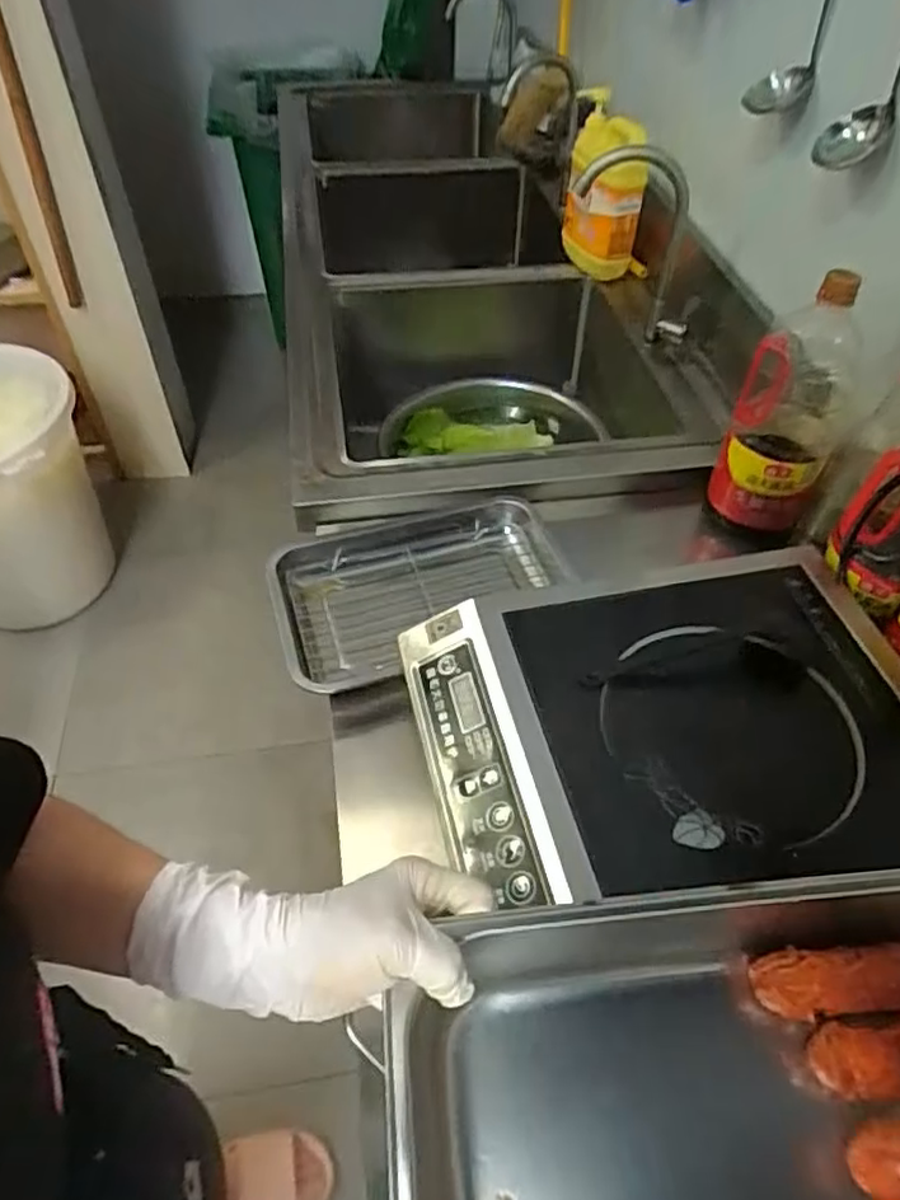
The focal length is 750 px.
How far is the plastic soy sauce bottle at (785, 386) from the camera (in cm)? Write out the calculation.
Edges: (843, 268), (750, 533)
True span: about 30.7 cm
Span in pixels = sqrt((843 - 750)^2 + (533 - 268)^2) = 281 px
Distance from the camera = focal length * true span / span in pixels = 750 * 30.7 / 281 = 81.9 cm
